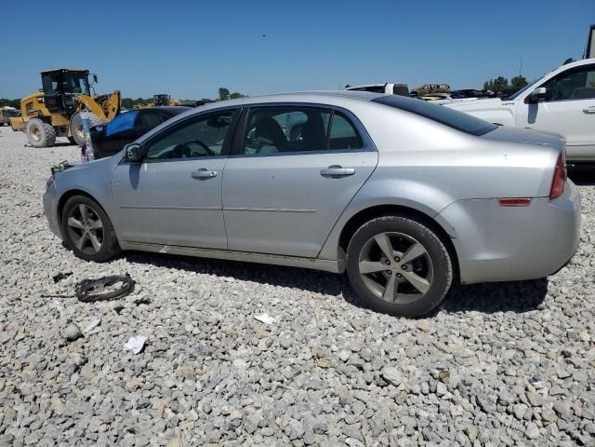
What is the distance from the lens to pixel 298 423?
8.16 feet

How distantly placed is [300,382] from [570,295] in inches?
86.6

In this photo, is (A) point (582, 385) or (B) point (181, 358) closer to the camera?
(A) point (582, 385)

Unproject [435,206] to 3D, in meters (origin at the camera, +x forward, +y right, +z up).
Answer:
(3.09, 0.89, 0.11)

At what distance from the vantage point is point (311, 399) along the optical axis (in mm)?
2656

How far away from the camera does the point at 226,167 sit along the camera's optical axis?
12.7 feet

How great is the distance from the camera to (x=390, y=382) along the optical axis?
276 cm

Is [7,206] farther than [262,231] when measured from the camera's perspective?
Yes

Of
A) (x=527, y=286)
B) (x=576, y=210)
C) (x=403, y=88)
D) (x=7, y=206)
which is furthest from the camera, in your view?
(x=403, y=88)

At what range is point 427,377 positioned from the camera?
2.78m

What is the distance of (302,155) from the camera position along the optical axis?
141 inches

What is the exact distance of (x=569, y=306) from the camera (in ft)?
11.2

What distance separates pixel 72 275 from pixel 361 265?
2904mm

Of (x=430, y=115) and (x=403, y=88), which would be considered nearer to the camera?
(x=430, y=115)

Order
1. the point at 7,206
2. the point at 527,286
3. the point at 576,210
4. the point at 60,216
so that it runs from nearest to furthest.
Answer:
the point at 576,210 < the point at 527,286 < the point at 60,216 < the point at 7,206

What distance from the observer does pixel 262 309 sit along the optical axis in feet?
12.2

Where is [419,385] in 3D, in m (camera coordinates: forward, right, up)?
(2.72, 0.69, -0.92)

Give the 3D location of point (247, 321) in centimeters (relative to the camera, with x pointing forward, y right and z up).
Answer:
(354, -37, -72)

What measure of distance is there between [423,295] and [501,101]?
5.65 metres

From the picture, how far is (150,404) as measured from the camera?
268 cm

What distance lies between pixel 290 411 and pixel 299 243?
1.38 metres

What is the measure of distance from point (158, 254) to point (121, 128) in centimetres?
696

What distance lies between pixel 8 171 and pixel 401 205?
12217mm
